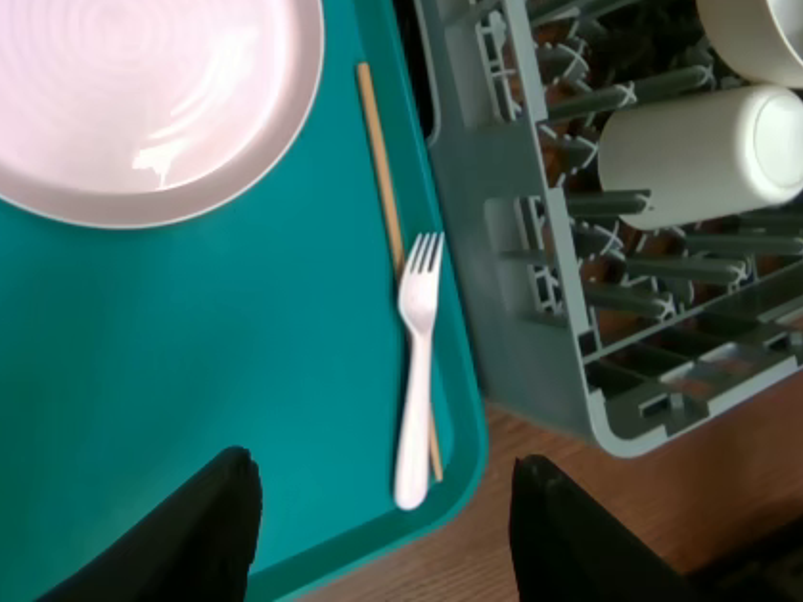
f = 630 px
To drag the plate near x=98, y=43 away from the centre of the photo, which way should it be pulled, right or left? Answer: left
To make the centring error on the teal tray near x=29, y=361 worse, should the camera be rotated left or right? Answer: right
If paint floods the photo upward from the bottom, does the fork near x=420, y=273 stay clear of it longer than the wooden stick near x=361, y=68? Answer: no
